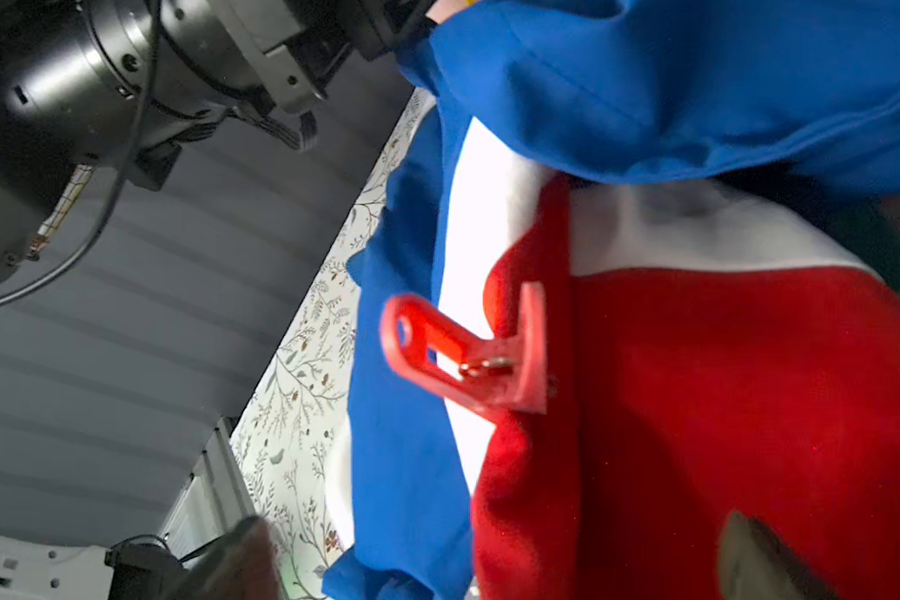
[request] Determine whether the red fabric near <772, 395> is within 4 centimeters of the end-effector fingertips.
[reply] no
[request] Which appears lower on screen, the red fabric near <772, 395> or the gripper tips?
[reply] the gripper tips
